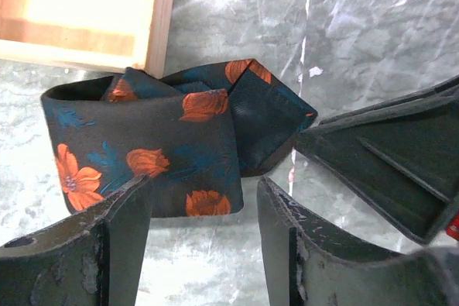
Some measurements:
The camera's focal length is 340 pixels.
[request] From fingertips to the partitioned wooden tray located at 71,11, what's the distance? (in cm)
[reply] Approx. 15.1 centimeters
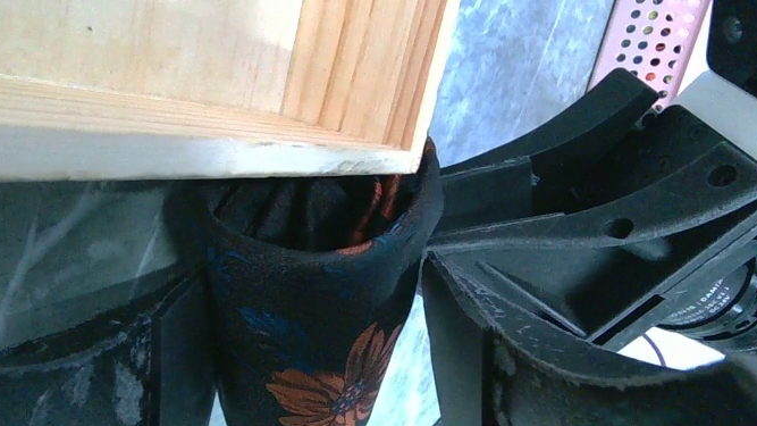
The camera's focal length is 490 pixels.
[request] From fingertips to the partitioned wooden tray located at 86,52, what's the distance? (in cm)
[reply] Approx. 8.4 centimeters
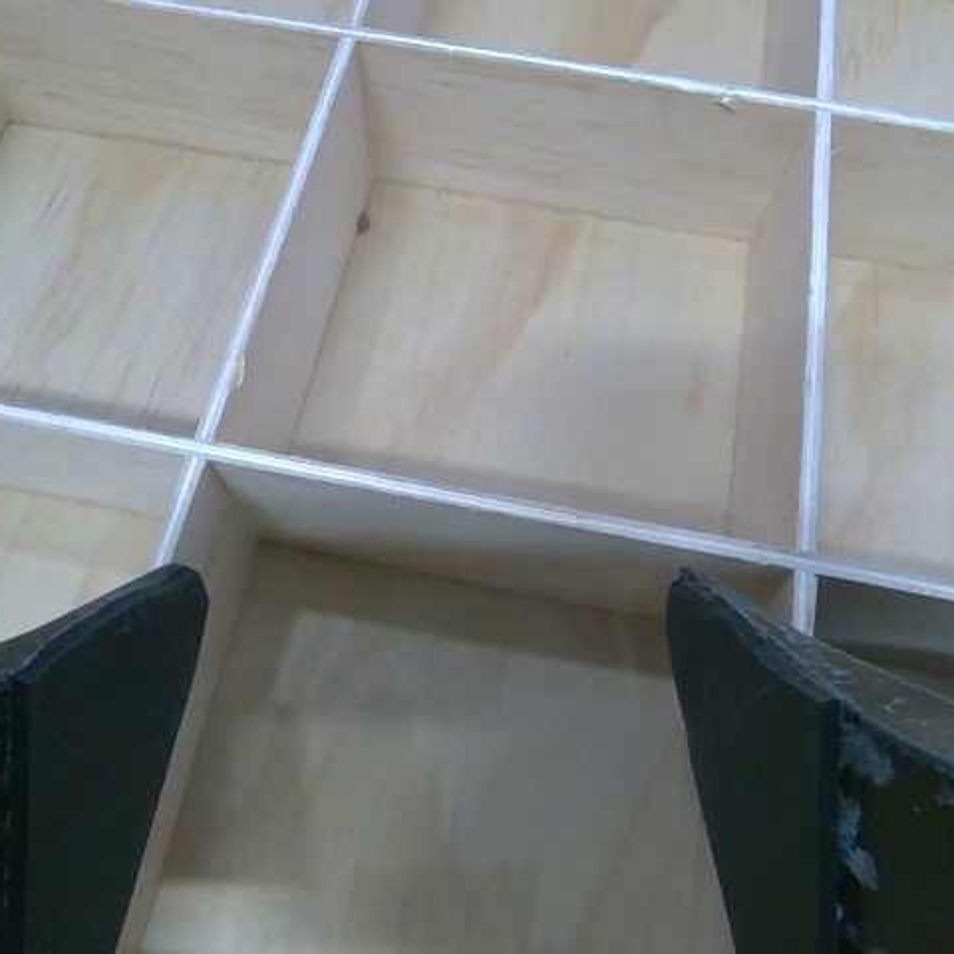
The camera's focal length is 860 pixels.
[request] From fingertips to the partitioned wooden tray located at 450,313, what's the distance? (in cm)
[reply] Approx. 9.5 centimeters
